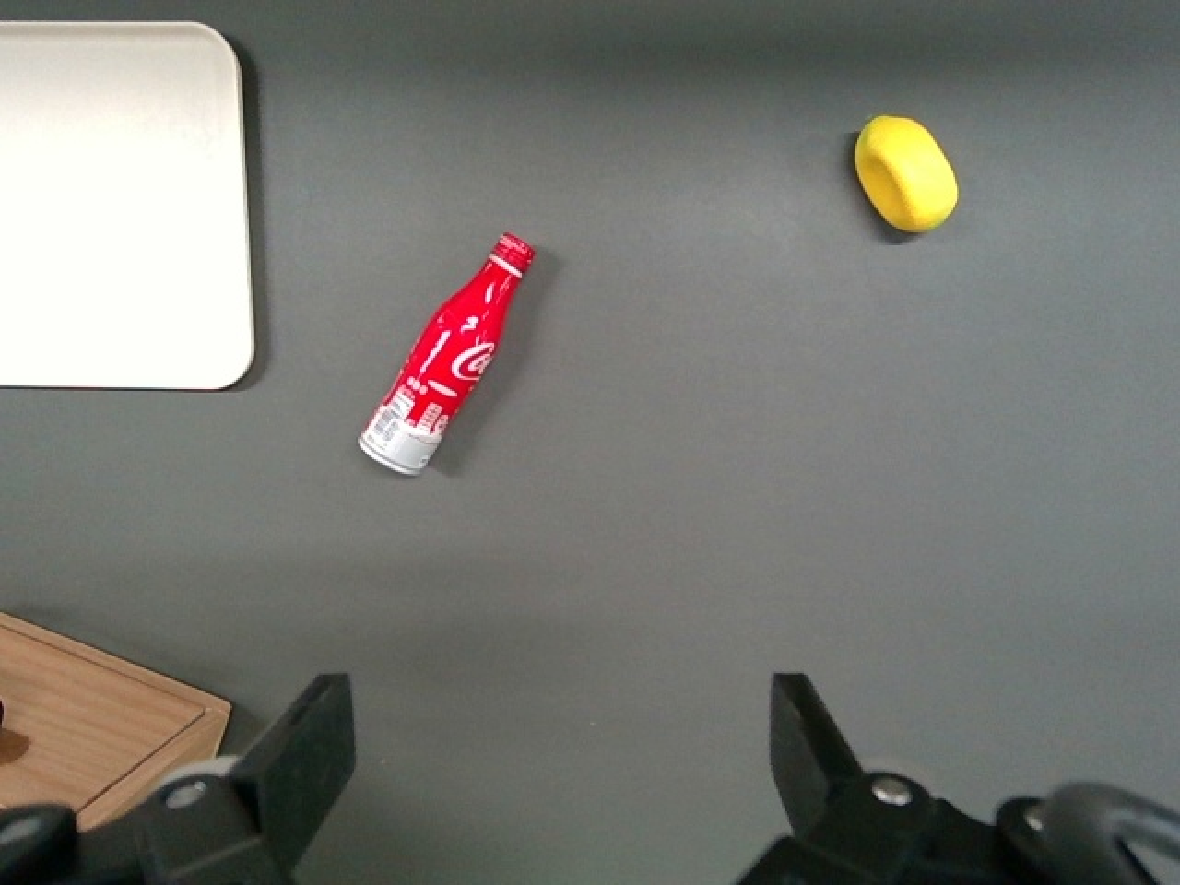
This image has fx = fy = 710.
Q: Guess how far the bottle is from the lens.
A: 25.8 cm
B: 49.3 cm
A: B
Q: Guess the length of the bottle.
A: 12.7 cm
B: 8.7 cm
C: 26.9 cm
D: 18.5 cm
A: D
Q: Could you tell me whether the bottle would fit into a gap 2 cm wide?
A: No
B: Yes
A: A
